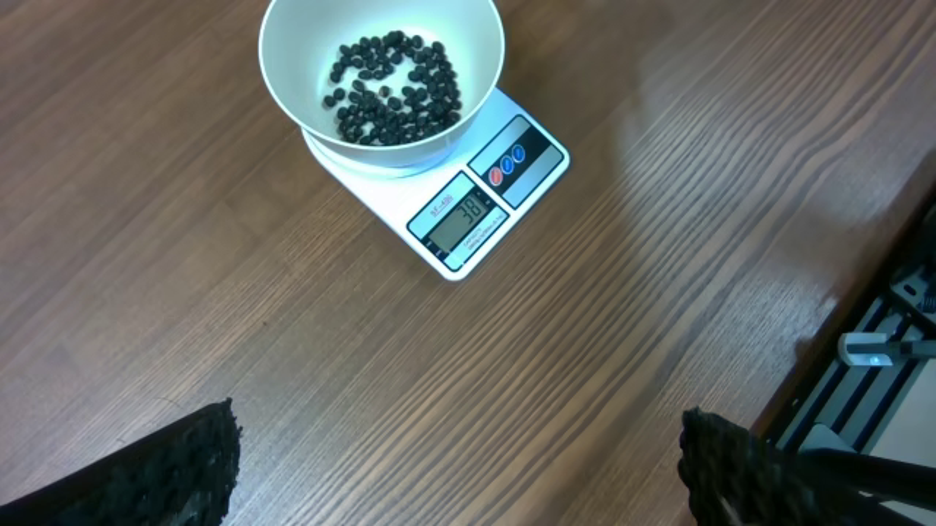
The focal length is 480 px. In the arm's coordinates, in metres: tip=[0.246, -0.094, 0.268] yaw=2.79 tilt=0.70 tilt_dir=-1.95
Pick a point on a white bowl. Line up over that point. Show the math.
White bowl: pixel (310, 27)
Where the gripper would land: (461, 394)
Error right in the picture ~ -0.117 m
Error up in the picture ~ 0.269 m
Picture right, in the arm's axes = (cos(yaw), sin(yaw)) = (cos(2.79), sin(2.79)) = (-0.939, 0.344)
Picture up, in the arm's axes = (-sin(yaw), cos(yaw)) = (-0.344, -0.939)
Move = error right * picture right + error up * picture up = -0.117 * (-0.939, 0.344) + 0.269 * (-0.344, -0.939) = (0.017, -0.293) m
Goal = tip + move = (0.246, -0.094) + (0.017, -0.293) = (0.263, -0.387) m
Length of the move = sqrt(0.017**2 + (-0.293)**2) = 0.293 m
Lined up already (within 0.02 m)? 0.293 >= 0.02, so no
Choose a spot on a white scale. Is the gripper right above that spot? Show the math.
White scale: pixel (454, 202)
Where the gripper would land: (461, 394)
Error right in the picture ~ -0.007 m
Error up in the picture ~ 0.150 m
Picture right, in the arm's axes = (cos(yaw), sin(yaw)) = (cos(2.79), sin(2.79)) = (-0.939, 0.344)
Picture up, in the arm's axes = (-sin(yaw), cos(yaw)) = (-0.344, -0.939)
Move = error right * picture right + error up * picture up = -0.007 * (-0.939, 0.344) + 0.150 * (-0.344, -0.939) = (-0.045, -0.143) m
Goal = tip + move = (0.246, -0.094) + (-0.045, -0.143) = (0.201, -0.237) m
Length of the move = sqrt((-0.045)**2 + (-0.143)**2) = 0.150 m
Lined up (within 0.02 m)? 0.150 >= 0.02, so no
